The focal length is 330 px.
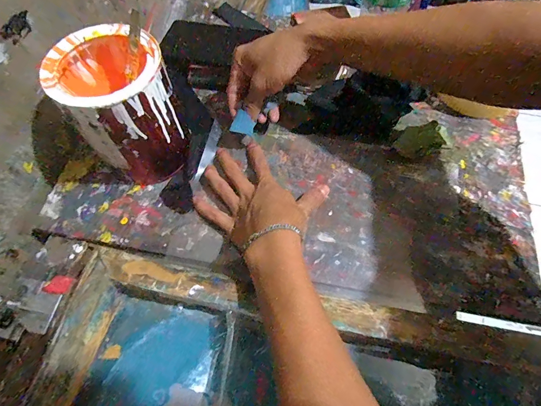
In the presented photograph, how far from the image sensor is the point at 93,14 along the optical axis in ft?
1.390

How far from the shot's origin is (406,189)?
39.2 centimetres

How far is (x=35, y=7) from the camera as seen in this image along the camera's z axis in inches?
13.63

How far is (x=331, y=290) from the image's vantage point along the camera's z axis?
34.2 centimetres

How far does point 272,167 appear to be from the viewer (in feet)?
1.340

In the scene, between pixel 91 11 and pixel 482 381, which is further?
pixel 91 11

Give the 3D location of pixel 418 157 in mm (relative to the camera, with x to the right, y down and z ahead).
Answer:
(178, -55, 403)

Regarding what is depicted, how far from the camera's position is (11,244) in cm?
37.3

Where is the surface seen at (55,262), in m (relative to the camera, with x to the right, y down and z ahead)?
(-0.239, 0.066, 0.370)

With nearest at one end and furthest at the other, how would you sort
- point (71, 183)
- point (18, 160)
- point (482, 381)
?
point (482, 381)
point (18, 160)
point (71, 183)

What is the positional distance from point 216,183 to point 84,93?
6.88 inches

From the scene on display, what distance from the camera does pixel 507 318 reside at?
0.327 m

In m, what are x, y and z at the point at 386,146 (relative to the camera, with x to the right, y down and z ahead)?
(0.143, -0.070, 0.412)

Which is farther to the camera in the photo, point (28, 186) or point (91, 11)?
point (91, 11)

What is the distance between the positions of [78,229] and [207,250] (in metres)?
0.153

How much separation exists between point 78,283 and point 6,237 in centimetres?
13.0

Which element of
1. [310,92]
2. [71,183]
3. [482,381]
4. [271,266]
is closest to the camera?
[271,266]

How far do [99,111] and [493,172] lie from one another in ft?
1.413

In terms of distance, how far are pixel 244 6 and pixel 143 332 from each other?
64.2 cm

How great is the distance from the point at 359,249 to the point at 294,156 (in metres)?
0.140

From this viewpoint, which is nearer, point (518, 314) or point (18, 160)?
point (518, 314)

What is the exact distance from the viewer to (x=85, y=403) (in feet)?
0.935

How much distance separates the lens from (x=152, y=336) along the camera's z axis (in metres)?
0.326
